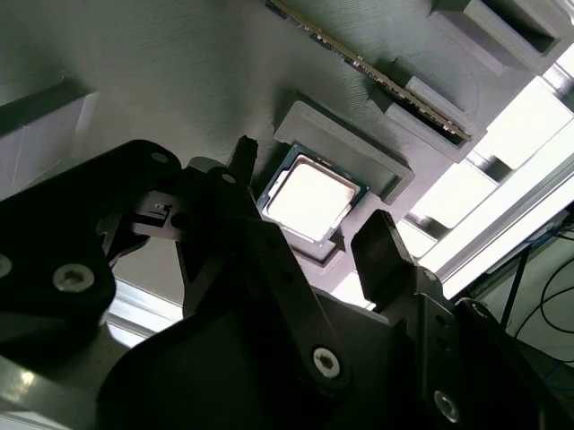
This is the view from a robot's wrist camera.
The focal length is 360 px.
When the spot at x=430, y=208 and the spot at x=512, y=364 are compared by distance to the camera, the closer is the spot at x=512, y=364.
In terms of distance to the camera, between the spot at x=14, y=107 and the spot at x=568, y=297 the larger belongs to the spot at x=568, y=297.
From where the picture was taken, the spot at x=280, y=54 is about 13.1 cm away.
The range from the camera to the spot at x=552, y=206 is 17.2 cm.
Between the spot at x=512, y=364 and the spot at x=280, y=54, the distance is 12.2 cm.
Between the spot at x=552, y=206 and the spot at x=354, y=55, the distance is 13.4 cm.
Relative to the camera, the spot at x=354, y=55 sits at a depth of 11.0 cm.
